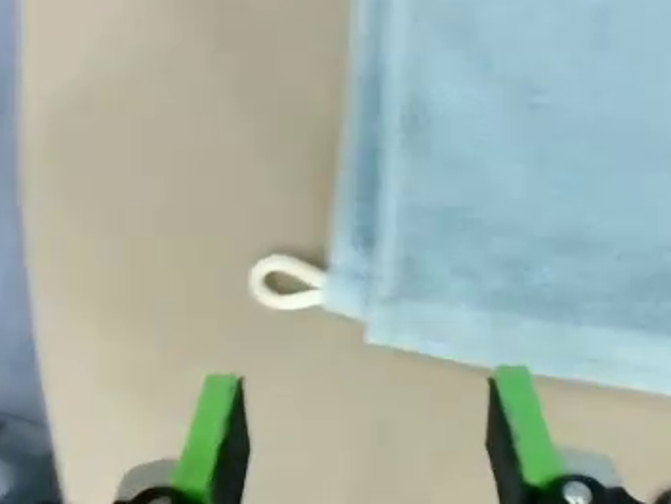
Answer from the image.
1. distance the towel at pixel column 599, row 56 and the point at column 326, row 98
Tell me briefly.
Somewhere around 9.6 cm.
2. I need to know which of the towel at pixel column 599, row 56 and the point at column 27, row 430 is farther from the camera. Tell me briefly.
Farther: the point at column 27, row 430
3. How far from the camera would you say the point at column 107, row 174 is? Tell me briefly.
About 27.9 cm.
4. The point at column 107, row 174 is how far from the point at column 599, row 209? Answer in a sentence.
It comes to 19.4 cm.
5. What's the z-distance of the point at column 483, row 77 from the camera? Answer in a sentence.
The point at column 483, row 77 sits about 22.2 cm away.
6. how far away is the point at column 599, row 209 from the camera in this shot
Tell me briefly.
Somewhere near 22.5 cm.
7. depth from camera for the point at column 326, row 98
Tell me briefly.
Estimated at 24.1 cm.
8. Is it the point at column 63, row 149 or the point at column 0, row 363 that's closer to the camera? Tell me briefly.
Going with the point at column 63, row 149.
